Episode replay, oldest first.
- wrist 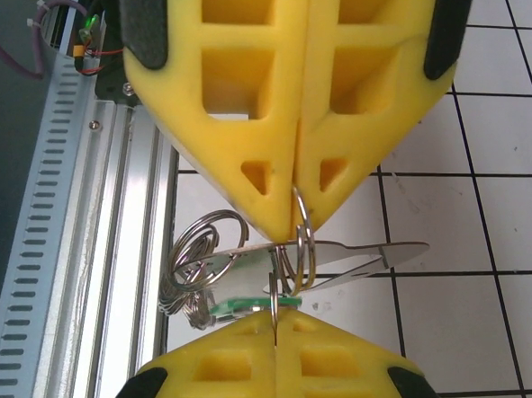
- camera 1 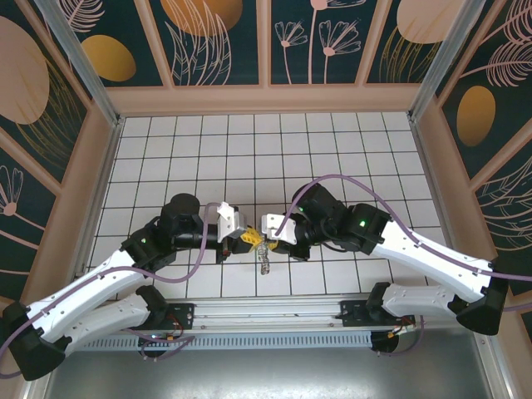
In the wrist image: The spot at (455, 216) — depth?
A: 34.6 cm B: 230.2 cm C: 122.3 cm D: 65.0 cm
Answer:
A
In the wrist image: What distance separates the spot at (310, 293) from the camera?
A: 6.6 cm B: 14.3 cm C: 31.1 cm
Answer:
C
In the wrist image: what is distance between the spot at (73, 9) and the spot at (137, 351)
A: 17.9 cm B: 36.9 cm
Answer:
B
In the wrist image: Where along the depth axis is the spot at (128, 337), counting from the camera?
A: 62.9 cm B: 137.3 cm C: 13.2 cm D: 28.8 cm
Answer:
D
